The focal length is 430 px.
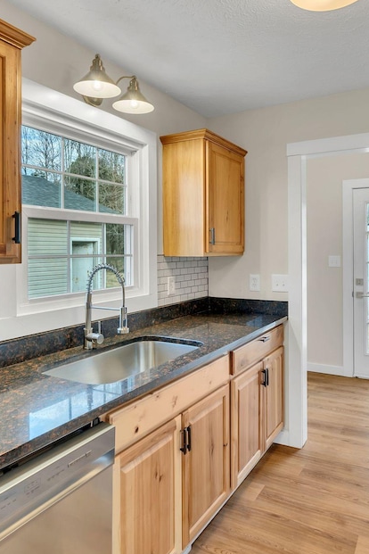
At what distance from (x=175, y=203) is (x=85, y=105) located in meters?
0.87

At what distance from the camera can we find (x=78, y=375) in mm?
1941

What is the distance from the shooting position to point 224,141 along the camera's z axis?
9.20 ft

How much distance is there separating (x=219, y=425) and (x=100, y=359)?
667 millimetres

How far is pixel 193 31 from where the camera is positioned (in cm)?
194

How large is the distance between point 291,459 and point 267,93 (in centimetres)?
242

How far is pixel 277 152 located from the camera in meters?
3.01

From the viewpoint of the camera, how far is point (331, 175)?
4.41 metres

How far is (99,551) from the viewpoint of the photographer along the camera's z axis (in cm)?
138

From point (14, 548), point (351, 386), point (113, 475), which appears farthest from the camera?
point (351, 386)

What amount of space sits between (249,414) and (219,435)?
377mm

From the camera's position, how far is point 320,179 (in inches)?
176

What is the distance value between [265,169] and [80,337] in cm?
181

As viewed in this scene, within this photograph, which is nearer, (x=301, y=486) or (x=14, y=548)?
(x=14, y=548)

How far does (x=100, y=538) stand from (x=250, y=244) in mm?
2207

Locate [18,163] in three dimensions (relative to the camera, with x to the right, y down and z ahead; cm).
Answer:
(-58, -40, 146)

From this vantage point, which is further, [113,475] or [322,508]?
[322,508]

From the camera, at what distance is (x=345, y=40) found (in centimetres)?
202

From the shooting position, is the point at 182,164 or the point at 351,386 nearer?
the point at 182,164

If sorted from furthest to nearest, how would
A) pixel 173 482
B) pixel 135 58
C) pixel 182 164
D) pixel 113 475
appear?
pixel 182 164 → pixel 135 58 → pixel 173 482 → pixel 113 475

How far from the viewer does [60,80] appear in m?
1.97

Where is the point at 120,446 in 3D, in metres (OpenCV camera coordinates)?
(-0.21, 0.56, 1.50)

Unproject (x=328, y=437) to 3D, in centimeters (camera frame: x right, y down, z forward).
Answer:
(104, 114, 317)
